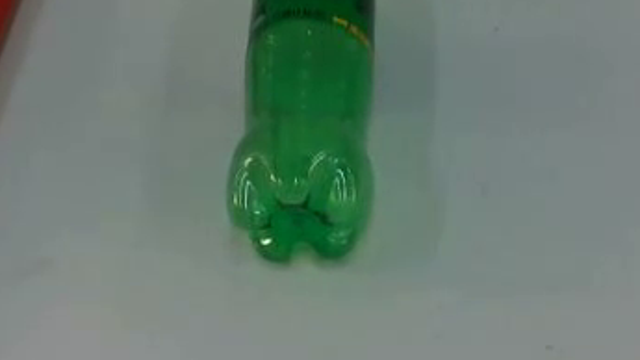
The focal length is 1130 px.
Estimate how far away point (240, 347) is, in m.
0.462
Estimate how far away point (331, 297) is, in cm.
47.6
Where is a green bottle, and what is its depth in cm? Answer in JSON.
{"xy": [301, 177], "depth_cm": 45.4}
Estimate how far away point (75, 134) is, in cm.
54.9
